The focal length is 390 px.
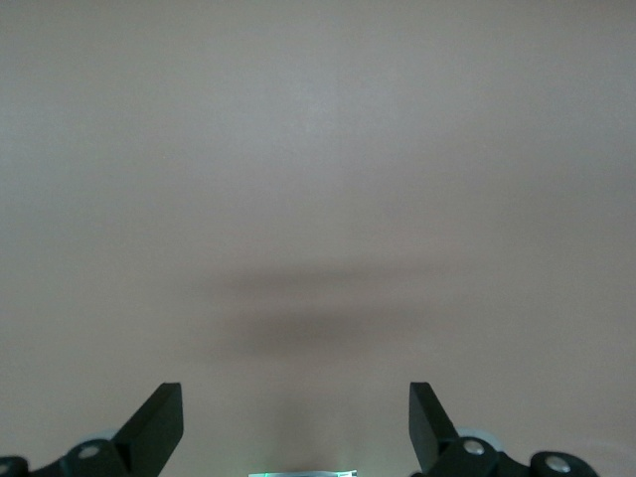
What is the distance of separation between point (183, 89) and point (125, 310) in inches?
14.17

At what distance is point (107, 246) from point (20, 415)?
34.3 centimetres

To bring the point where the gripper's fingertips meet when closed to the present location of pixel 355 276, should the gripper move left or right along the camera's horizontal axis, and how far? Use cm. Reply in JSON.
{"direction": "right", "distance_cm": 6.5}

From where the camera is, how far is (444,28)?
21.69 inches

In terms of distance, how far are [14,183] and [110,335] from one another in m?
0.278

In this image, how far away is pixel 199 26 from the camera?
54.9 centimetres

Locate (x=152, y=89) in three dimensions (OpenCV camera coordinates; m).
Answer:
(-0.249, -0.226, 0.565)

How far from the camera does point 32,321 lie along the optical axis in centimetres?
62.6

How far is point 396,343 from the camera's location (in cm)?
63.5

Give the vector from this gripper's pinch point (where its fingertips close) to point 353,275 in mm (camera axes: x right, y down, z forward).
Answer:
(62, -10, 451)

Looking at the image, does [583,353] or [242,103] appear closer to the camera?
[242,103]

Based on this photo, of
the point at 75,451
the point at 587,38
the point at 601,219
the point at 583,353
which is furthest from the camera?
the point at 583,353

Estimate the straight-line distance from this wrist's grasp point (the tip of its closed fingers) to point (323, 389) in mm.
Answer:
519

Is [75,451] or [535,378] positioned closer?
[75,451]

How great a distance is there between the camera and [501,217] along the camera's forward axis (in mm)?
599

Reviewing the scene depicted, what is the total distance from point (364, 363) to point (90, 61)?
0.625 metres

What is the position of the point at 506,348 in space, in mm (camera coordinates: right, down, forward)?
(308, 176, 637)

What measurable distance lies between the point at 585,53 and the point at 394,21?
28.5 centimetres

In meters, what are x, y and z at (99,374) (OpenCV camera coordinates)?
(-0.372, 0.221, 0.643)

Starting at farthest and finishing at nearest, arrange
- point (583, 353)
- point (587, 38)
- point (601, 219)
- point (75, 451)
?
1. point (583, 353)
2. point (601, 219)
3. point (587, 38)
4. point (75, 451)

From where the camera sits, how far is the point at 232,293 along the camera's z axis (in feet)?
2.032

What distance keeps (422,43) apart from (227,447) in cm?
72.8

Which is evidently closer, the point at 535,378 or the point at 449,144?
the point at 449,144

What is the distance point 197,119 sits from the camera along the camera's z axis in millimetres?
572

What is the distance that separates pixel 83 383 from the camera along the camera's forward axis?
2.117ft

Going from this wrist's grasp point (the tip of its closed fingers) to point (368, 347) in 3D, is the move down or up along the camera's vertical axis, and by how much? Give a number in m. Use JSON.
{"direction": "down", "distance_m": 0.110}

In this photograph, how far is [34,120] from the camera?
571 millimetres
